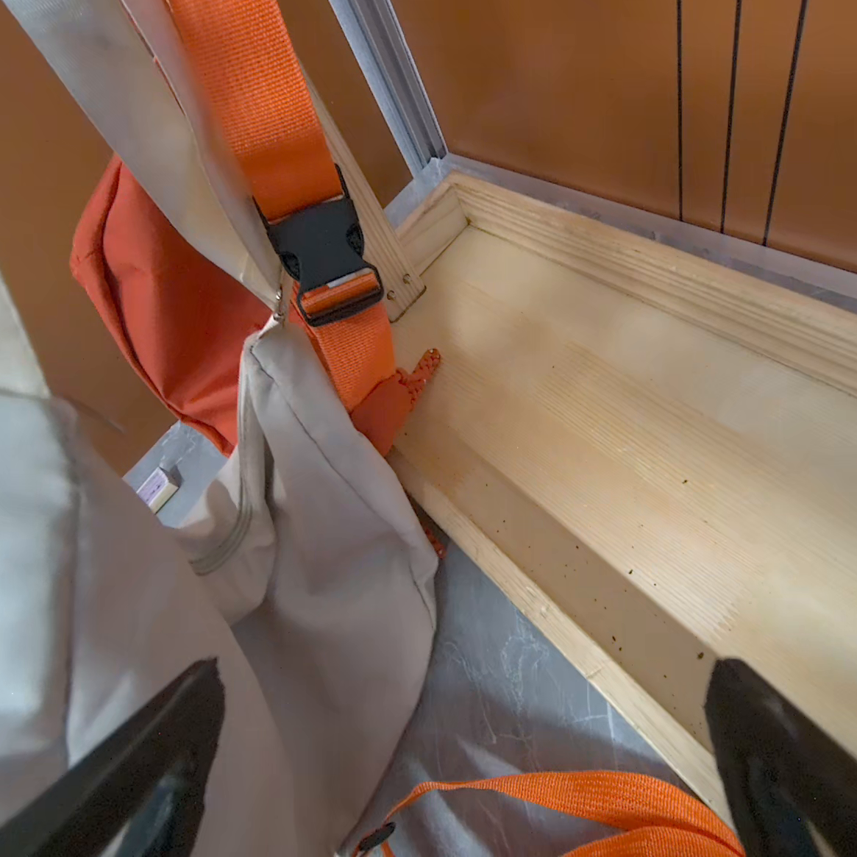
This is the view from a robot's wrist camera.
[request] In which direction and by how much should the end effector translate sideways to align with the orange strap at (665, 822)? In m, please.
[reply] Right: 0.094 m
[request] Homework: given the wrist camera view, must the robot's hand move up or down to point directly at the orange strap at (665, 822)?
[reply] Down
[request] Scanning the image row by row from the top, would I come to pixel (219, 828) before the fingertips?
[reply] No
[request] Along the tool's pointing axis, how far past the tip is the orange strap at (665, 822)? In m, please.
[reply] 0.066 m
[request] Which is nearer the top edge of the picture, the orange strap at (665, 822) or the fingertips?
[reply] The fingertips
